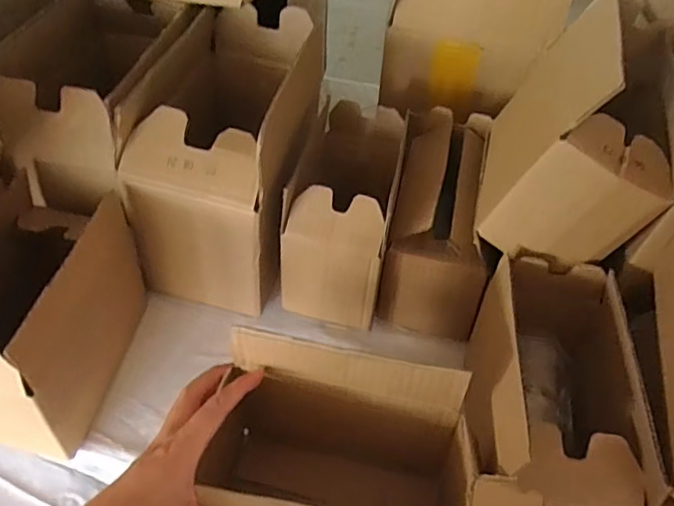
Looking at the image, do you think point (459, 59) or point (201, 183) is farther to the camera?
point (459, 59)

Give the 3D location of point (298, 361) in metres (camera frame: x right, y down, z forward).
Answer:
(-0.028, 0.080, 0.405)

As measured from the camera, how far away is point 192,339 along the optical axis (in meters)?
0.577

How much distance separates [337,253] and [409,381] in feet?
0.534

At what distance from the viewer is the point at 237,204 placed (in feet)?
1.538

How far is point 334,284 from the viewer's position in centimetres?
53.0

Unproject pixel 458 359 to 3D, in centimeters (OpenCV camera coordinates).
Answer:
(12.4, 11.0, 56.5)

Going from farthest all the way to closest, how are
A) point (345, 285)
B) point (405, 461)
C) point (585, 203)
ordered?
point (345, 285) > point (405, 461) > point (585, 203)

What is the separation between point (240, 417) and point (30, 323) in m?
0.204

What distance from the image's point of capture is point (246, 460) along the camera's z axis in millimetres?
474

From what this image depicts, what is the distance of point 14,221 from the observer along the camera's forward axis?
0.477 meters

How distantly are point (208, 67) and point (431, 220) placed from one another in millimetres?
347

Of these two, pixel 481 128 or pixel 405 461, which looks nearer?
pixel 405 461

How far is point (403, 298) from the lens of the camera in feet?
1.812

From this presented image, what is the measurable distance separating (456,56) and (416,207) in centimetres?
20.3

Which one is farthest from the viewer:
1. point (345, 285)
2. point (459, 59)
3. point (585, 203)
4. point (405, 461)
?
point (459, 59)

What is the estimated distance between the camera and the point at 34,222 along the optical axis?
49.9cm

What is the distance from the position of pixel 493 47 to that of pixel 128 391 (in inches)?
20.68

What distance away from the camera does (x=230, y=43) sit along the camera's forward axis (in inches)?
24.60

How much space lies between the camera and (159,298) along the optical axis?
0.591 m

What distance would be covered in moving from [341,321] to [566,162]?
0.271 m

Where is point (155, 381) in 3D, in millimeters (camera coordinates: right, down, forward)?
(-177, 125, 537)

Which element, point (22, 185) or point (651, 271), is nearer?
point (651, 271)
